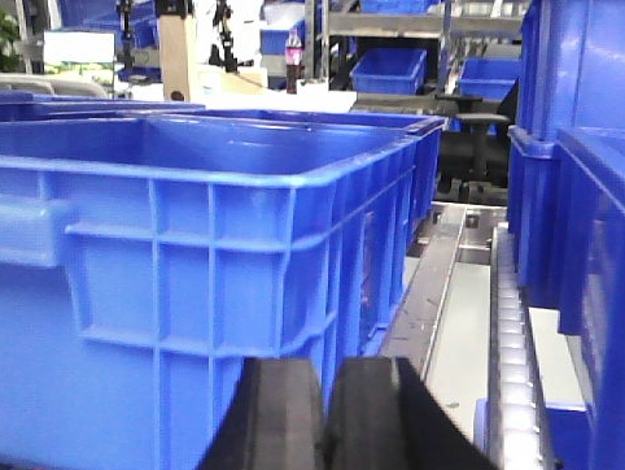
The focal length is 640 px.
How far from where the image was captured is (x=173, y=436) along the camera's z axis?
0.311m

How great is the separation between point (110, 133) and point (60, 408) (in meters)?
0.398

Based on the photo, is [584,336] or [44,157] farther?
[44,157]

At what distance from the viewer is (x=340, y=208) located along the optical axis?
331 millimetres

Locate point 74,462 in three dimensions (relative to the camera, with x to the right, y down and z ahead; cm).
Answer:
(-12.1, 11.6, 33.4)

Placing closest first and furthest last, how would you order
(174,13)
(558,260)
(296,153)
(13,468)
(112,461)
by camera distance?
(112,461), (13,468), (558,260), (296,153), (174,13)

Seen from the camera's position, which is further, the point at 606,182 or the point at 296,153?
the point at 296,153

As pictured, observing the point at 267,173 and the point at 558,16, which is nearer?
the point at 558,16

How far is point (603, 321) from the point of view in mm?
357

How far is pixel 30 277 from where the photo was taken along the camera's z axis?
12.41 inches

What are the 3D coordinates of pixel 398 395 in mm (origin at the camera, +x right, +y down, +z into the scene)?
(14, 26, 103)

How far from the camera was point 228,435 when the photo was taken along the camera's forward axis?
92 millimetres

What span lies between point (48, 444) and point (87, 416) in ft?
0.106

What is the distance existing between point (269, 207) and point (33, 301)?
0.449 ft

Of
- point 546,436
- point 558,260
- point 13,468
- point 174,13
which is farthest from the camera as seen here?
point 174,13

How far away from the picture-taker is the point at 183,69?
2066 mm

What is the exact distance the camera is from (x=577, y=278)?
512 millimetres

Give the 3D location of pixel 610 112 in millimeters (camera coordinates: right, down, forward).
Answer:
(284, -117, 613)

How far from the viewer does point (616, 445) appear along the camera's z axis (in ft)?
1.060

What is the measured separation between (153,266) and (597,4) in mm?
511

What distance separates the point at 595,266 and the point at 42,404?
0.336 metres

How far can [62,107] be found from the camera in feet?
2.682

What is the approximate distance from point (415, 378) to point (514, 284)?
681 mm
